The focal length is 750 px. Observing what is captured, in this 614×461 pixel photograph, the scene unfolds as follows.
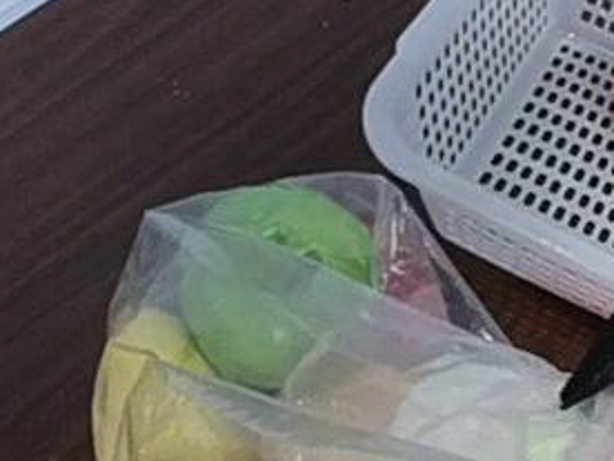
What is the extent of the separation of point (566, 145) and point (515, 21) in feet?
0.27

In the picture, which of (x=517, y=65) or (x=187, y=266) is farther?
(x=517, y=65)

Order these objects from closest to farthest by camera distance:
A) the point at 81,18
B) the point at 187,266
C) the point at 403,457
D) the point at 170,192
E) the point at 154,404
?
the point at 403,457 → the point at 154,404 → the point at 187,266 → the point at 170,192 → the point at 81,18

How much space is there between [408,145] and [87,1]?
12.72 inches

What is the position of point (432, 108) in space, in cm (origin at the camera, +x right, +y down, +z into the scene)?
(6.3, -6.1, 36.8)

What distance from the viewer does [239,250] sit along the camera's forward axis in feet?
0.93

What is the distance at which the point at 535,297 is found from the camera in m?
0.39

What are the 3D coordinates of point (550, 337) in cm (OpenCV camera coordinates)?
(12.7, 5.8, 37.7)

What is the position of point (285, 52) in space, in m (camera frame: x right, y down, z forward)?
(-0.016, -0.117, 0.489)

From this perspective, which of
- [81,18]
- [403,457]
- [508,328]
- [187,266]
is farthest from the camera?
[81,18]

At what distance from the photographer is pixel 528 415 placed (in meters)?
0.15

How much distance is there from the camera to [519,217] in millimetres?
297

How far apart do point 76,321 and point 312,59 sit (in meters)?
0.23

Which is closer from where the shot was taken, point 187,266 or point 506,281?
point 187,266

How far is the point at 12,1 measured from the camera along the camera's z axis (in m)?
0.54

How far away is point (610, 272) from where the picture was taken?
282 mm

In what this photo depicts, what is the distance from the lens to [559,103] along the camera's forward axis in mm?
447

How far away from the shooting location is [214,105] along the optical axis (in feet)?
1.54

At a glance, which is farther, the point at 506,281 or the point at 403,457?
the point at 506,281

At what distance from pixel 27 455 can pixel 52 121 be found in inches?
8.38

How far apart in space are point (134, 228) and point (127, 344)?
14.3 centimetres

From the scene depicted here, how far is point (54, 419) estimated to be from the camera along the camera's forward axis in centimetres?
37.0

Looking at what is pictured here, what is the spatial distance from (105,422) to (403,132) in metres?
0.18
